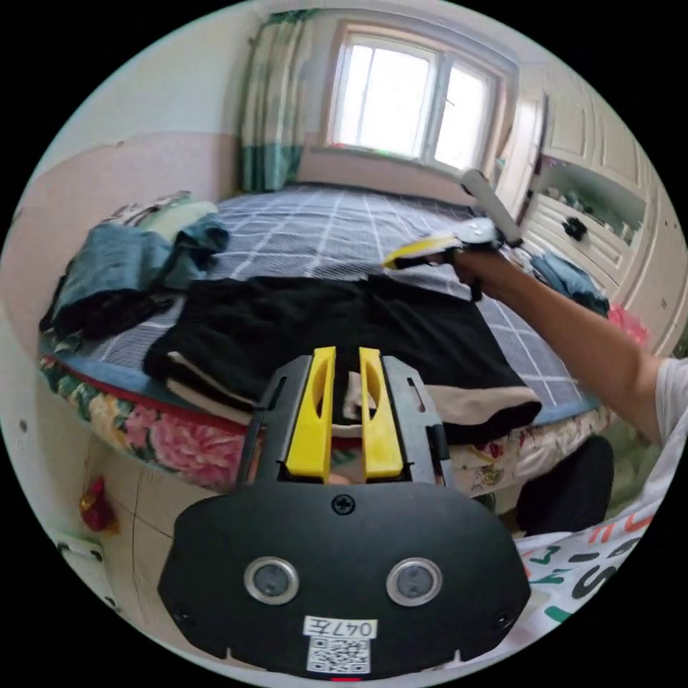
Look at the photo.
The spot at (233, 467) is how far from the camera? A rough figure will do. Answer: 21 centimeters
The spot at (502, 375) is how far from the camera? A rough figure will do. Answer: 36 centimeters
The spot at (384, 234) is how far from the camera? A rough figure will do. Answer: 84 centimeters
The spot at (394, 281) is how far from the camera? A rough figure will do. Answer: 47 centimeters
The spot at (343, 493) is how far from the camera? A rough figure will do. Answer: 5 centimeters
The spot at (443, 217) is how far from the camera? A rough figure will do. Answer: 156 centimeters
